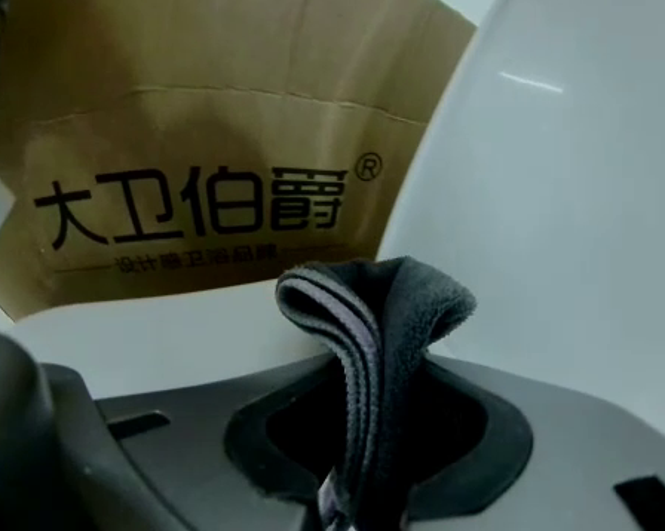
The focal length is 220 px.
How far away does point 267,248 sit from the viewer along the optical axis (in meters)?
0.268

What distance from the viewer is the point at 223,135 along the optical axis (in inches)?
6.79

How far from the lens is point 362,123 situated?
0.640 feet

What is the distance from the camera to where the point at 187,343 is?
13.5cm

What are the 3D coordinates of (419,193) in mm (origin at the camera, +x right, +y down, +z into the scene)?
(54, -46, 128)

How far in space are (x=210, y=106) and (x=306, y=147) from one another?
92 mm

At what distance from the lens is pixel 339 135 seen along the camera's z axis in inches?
7.85

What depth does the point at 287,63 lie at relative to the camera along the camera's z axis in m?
0.143

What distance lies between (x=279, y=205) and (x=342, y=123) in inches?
4.13

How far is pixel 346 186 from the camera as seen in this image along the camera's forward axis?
0.795 feet

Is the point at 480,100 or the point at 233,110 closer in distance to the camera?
the point at 480,100

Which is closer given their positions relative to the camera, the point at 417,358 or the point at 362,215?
the point at 417,358

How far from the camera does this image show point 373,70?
156 millimetres

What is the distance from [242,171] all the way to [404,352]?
0.668 ft

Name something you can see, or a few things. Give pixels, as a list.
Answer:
- folded dark cloth (382, 316)

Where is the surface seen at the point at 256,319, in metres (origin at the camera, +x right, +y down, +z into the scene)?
(-0.051, 0.036, 0.149)

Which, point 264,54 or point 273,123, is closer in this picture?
point 264,54

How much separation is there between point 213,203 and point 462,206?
0.718ft
